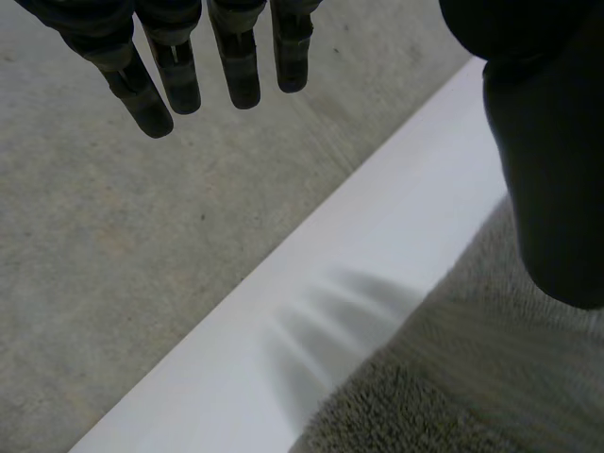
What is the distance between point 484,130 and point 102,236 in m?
0.44

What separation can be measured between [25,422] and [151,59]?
46.0cm

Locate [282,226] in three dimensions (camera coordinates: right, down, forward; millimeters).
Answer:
(-29, -5, 527)

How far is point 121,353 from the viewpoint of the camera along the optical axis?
0.46m

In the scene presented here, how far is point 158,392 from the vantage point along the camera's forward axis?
0.40 metres

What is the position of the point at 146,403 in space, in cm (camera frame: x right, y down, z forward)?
(-16.9, 18.9, 39.8)

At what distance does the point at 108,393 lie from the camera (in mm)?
459

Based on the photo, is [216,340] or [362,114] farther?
[362,114]

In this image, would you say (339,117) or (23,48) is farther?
(339,117)

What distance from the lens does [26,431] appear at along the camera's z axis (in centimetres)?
43.3

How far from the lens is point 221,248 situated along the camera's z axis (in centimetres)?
50.0

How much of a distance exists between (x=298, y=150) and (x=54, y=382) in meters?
0.43

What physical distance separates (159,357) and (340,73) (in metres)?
0.47

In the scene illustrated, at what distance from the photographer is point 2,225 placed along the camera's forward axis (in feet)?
1.36

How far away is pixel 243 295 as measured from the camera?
0.46 meters

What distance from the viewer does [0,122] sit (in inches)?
16.14

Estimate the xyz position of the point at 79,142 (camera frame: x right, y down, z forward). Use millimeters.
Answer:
(-265, -104, 437)

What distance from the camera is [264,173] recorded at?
0.52 metres

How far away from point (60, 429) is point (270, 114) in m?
0.48
